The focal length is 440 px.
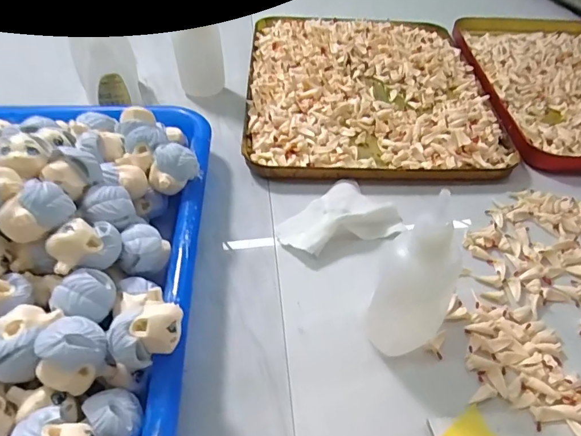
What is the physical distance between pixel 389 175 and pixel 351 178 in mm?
26

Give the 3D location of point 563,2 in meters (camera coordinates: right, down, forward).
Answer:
(0.353, -0.280, 0.535)

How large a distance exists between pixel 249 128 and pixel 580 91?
12.16 inches

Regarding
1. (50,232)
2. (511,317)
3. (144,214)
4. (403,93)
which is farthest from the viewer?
(403,93)

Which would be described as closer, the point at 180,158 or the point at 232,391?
the point at 232,391

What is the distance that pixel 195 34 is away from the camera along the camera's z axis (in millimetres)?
344

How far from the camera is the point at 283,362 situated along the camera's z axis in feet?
0.71

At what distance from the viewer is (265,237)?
269mm

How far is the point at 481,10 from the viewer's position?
0.68m

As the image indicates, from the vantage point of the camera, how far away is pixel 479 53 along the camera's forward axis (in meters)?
0.42

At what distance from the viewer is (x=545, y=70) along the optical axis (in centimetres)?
39.7

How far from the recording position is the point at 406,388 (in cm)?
20.2

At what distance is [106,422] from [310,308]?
10.8cm

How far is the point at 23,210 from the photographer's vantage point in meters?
0.19

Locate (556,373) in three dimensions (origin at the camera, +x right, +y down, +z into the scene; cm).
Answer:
(13.1, 7.6, 20.1)

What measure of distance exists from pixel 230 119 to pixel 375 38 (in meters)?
0.17

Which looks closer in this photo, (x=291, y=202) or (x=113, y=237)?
(x=113, y=237)

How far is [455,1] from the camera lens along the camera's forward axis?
718 mm

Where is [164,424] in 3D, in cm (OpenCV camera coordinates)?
(-4.6, 7.7, 16.7)

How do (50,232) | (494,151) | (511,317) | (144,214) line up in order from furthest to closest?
(494,151)
(144,214)
(511,317)
(50,232)

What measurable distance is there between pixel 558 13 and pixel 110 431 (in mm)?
665

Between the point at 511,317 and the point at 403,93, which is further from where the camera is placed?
the point at 403,93

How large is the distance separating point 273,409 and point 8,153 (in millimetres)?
167
